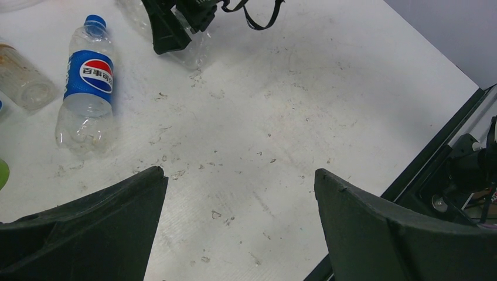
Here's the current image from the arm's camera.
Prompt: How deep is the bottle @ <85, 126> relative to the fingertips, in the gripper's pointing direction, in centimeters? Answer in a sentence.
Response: Only counting the approach direction, the bottle @ <85, 126> is forward of the fingertip plane by 15.8 centimeters.

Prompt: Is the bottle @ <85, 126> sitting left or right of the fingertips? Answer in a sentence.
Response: To grasp the bottle @ <85, 126>, the jaws have to slide left.

